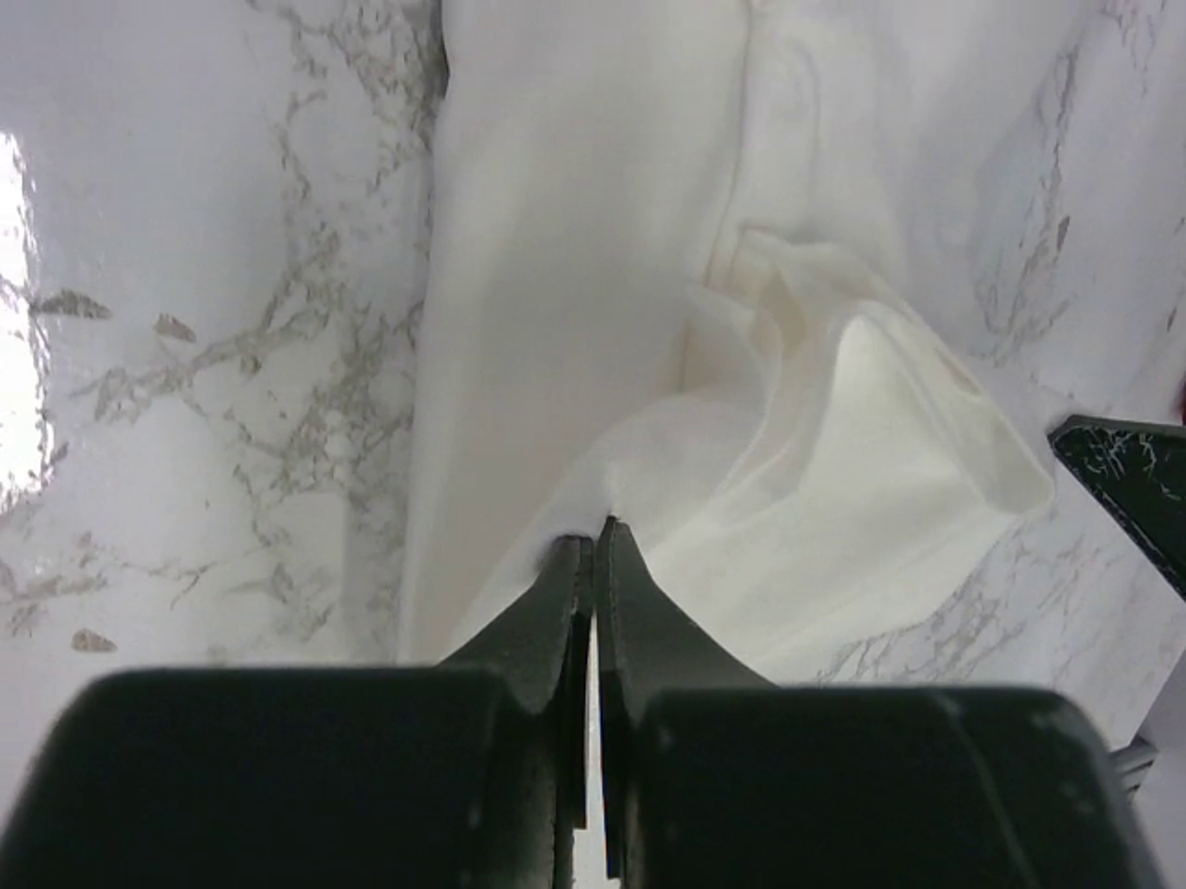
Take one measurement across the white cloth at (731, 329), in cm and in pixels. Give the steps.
Actual size ≈ 15.7 cm
Opposite edges: (425, 311), (942, 342)
Size in pixels = sqrt((942 - 425)^2 + (342 - 311)^2) = 518 px
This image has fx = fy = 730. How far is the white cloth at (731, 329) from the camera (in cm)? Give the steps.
Distance = focal length * actual size / size in pixels = 730 * 15.7 / 518 = 22.1 cm
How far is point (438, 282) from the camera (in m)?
0.20
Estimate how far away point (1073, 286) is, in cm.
33.2
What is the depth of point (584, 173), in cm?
20.1
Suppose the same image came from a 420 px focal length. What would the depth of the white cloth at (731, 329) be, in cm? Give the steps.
Distance = focal length * actual size / size in pixels = 420 * 15.7 / 518 = 12.7 cm
